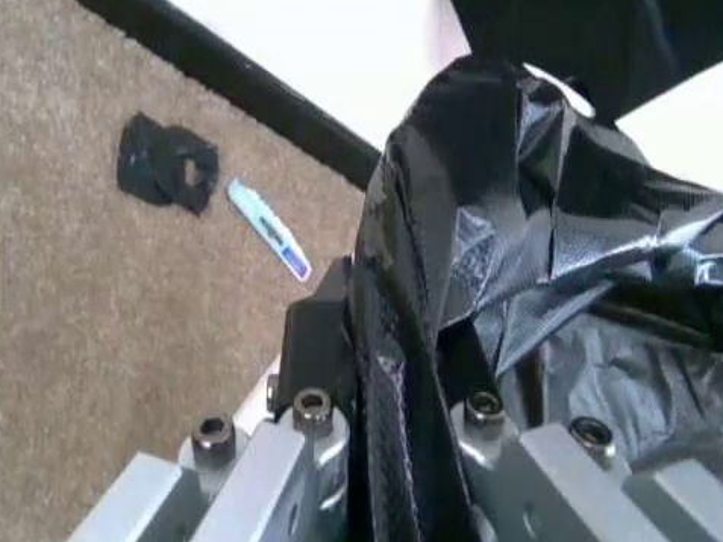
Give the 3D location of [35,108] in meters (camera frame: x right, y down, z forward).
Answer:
(-0.264, -0.099, 0.381)

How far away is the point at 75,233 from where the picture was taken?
385mm

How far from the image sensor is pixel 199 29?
43.7 centimetres

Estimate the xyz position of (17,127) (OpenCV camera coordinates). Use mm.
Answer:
(-273, -85, 372)

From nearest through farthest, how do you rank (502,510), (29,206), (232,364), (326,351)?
(502,510) < (326,351) < (29,206) < (232,364)

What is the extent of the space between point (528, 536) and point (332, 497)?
0.034 m

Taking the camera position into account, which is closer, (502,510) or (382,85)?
(502,510)

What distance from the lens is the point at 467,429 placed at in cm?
9.3

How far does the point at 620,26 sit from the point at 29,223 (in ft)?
1.438

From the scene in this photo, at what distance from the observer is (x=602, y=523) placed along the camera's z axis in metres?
0.067

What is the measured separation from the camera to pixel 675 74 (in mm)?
331

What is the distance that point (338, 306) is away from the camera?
0.392 feet

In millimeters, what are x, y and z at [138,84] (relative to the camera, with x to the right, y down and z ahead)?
(-203, -128, 437)

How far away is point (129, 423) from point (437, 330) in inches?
14.01

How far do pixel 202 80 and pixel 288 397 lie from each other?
0.433m

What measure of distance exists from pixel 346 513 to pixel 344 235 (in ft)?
1.555

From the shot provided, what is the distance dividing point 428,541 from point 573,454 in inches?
1.17

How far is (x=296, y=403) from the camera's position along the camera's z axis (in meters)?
0.092

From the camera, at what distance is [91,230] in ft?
1.293

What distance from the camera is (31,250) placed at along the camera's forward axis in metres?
0.363

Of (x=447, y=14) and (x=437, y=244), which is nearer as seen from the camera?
(x=437, y=244)

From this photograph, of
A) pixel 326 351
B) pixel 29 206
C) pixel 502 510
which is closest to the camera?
pixel 502 510

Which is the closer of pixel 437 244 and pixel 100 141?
pixel 437 244
